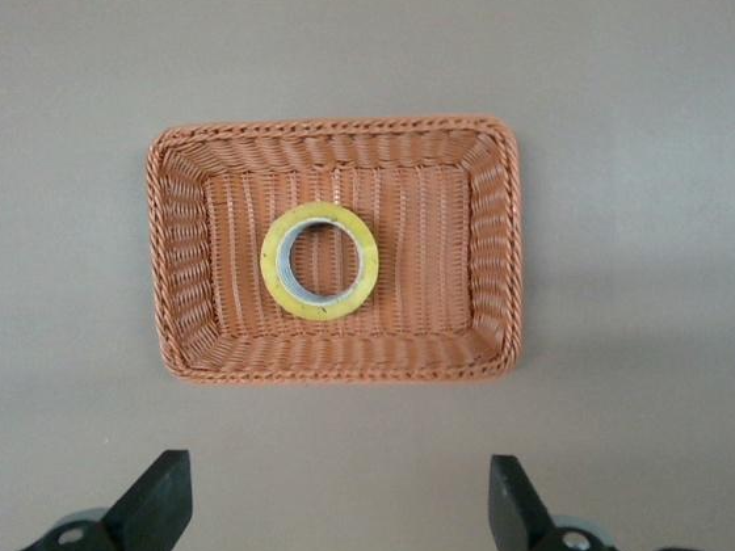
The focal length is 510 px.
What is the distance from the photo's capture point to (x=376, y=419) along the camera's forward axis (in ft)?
1.788

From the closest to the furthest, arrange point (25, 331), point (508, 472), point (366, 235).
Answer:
point (508, 472) → point (366, 235) → point (25, 331)

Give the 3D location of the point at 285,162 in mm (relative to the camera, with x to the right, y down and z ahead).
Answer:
(-82, -113, 511)

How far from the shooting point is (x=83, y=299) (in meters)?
0.552

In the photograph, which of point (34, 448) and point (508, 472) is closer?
point (508, 472)

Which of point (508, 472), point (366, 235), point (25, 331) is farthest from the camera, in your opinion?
point (25, 331)

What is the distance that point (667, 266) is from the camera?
51.8 centimetres

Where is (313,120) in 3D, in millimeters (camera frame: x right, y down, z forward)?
(-50, -142, 468)

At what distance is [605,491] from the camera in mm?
536

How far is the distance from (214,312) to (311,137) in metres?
0.212

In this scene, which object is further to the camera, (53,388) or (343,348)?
(53,388)

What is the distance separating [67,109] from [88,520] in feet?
1.791

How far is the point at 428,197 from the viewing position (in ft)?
1.706

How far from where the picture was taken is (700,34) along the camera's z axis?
1.644ft

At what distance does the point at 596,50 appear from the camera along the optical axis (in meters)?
0.507

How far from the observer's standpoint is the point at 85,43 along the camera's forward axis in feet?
1.747

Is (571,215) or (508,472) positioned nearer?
(508,472)

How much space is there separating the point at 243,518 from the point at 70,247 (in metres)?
0.353

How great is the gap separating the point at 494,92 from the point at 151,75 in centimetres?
35.2

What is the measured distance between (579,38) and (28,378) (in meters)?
0.686

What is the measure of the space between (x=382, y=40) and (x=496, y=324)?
30.7 cm

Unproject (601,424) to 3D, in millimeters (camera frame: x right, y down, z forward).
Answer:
(250, 159, 532)

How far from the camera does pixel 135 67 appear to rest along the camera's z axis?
0.532 m
